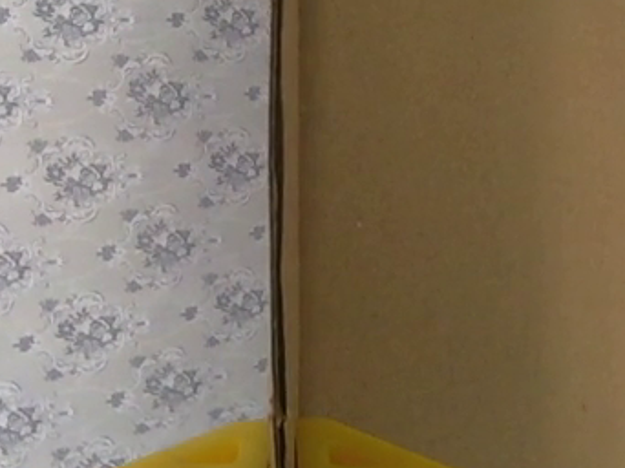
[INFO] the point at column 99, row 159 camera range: 52.3 cm
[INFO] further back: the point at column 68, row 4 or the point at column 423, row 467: the point at column 68, row 4
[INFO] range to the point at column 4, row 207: 49.1 cm
